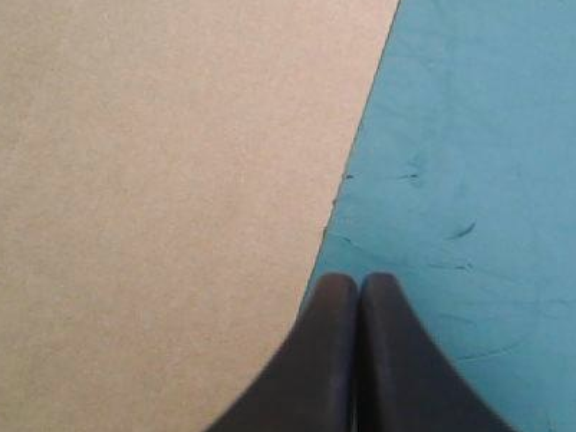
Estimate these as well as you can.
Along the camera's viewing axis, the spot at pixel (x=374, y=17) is 9 inches out.
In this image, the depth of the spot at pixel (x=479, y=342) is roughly 8 inches.
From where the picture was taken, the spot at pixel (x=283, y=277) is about 9 inches away.
